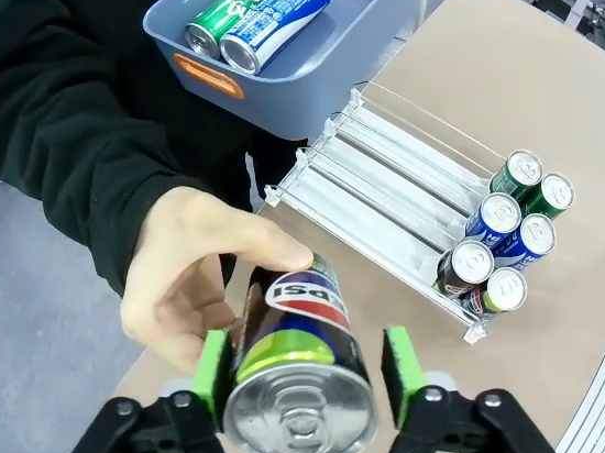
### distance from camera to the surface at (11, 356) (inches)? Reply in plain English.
The surface at (11, 356) sits about 56.7 inches away.

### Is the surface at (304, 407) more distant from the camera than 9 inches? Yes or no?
no

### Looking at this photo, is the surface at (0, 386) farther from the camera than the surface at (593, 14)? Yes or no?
no

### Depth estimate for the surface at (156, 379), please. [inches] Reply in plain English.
The depth is 21.2 inches.

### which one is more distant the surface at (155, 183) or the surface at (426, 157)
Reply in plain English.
The surface at (426, 157) is deeper.

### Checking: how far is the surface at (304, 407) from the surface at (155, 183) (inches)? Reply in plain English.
Approximately 6.8 inches.

